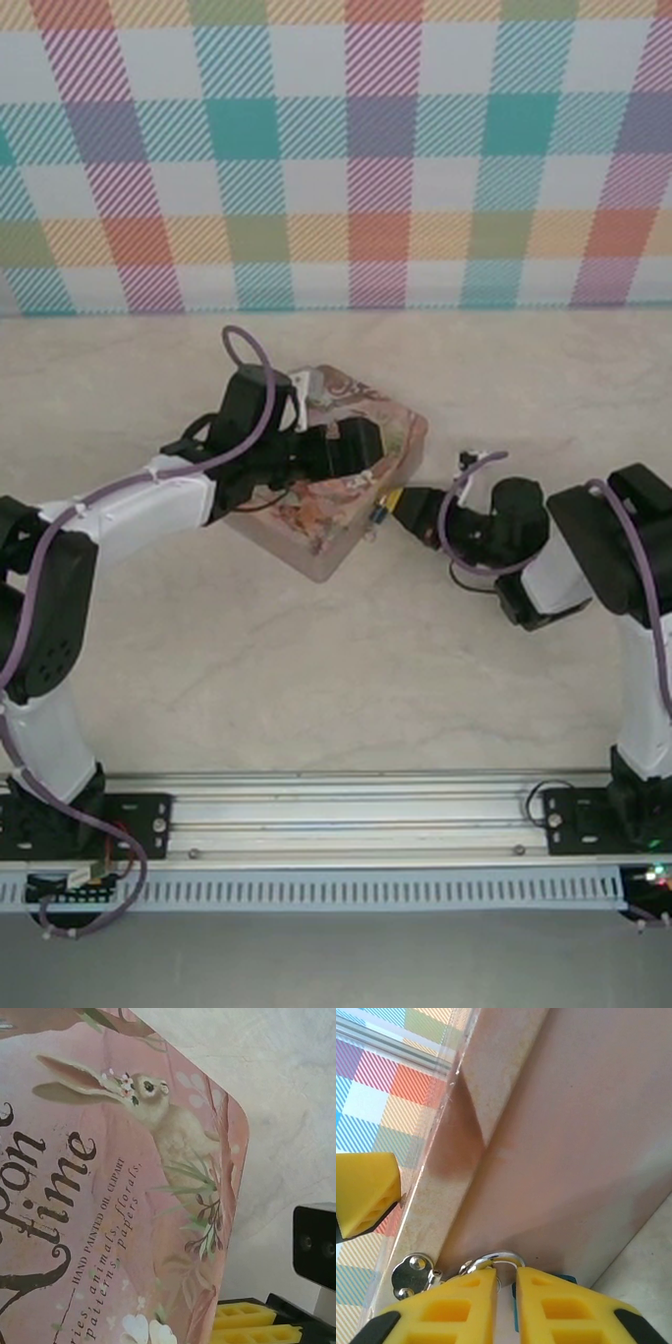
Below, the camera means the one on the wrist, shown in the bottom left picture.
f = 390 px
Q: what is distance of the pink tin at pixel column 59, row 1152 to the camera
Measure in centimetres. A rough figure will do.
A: 12 cm
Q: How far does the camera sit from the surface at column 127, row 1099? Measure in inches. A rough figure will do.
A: 6 in
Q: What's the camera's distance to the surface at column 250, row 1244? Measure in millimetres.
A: 296 mm
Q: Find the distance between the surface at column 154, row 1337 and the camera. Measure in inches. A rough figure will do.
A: 5 in
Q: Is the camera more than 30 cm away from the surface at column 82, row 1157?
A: no
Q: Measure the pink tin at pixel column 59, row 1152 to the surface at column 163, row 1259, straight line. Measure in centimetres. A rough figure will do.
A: 5 cm
